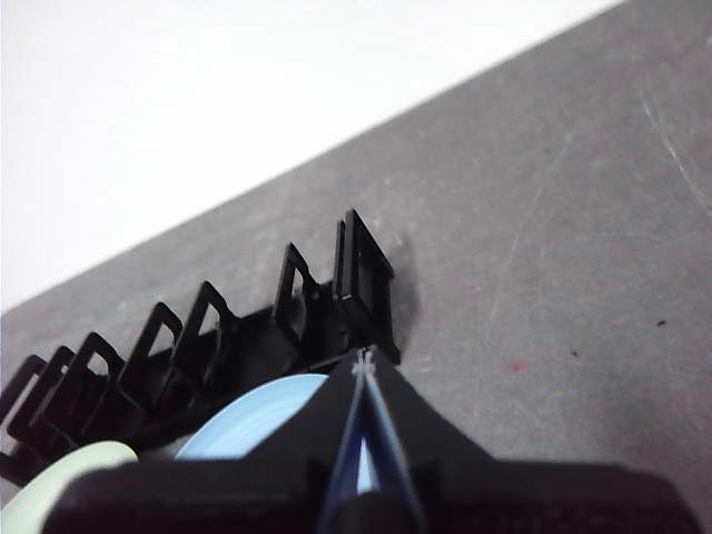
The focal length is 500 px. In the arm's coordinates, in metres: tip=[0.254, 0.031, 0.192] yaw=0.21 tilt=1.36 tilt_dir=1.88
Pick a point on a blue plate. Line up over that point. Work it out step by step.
Blue plate: at (250, 417)
Where the gripper would land: below the picture
Offset right in the picture ~ -0.174 m
Offset up in the picture ~ 0.158 m
Picture right, in the arm's axes = (cos(yaw), sin(yaw)) = (cos(0.21), sin(0.21)) = (0.978, 0.208)
Picture up, in the arm's axes = (-sin(yaw), cos(yaw)) = (-0.208, 0.978)
Move = offset right * picture right + offset up * picture up = -0.174 * (0.978, 0.208) + 0.158 * (-0.208, 0.978) = (-0.203, 0.118) m
New position = tip + move = (0.254, 0.031) + (-0.203, 0.118) = (0.051, 0.149) m
Length of the move = sqrt((-0.203)**2 + 0.118**2) = 0.235 m
Lined up before the move (within 0.02 m)? 0.235 >= 0.02, so no
